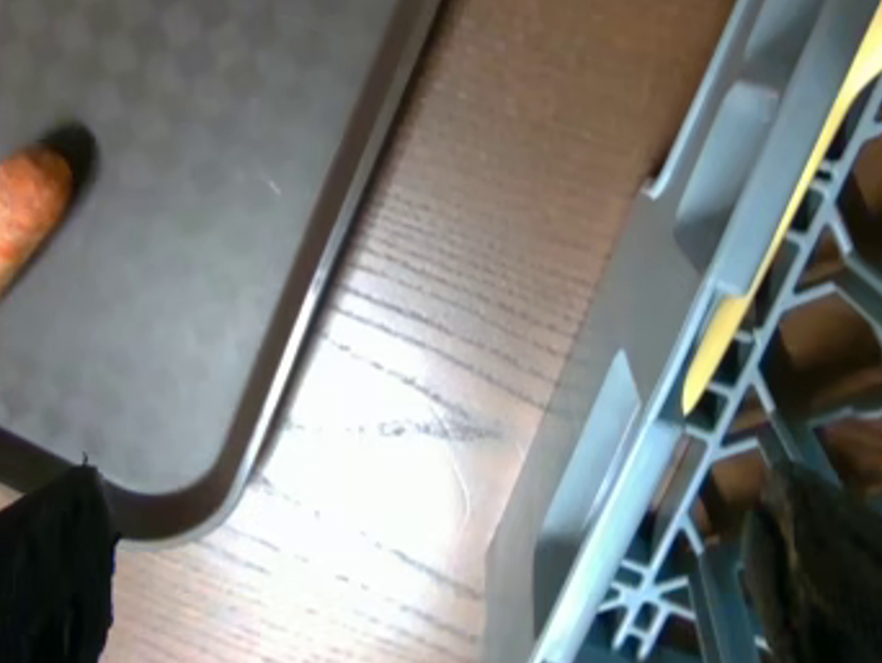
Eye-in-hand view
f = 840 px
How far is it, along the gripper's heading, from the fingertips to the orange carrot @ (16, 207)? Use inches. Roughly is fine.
7
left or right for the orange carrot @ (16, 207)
left
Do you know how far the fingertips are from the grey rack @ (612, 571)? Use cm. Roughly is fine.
10
